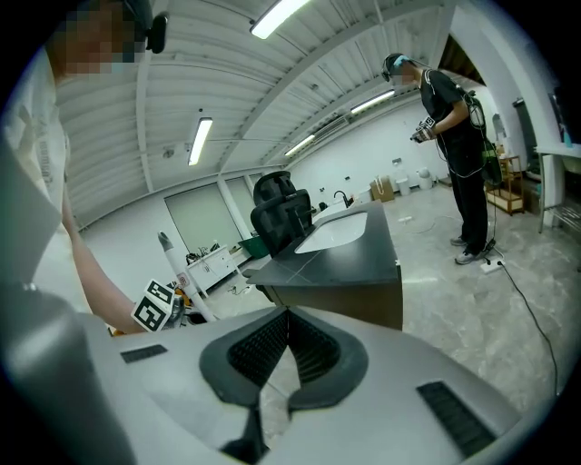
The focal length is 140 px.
Prompt: Please report the distance between the lens and point 276,168. A rough figure will do. Say it as you would aloud.
Response: five hundred twelve centimetres

Prompt: Okay, point 285,133 versus point 366,166: which one's closer to the camera?
Response: point 285,133

Prompt: Along the viewing direction, how far away is point 394,256? A rough figure will do. Say it as you would aloud.
Response: twenty-five centimetres

Prompt: Am I right that point 407,306 is closer to the camera than point 331,132, or not? (yes/no)
Response: yes

Prompt: distance from camera to point 184,313? A rough figure will do. Say it as you would aloud.
Response: twenty-three centimetres

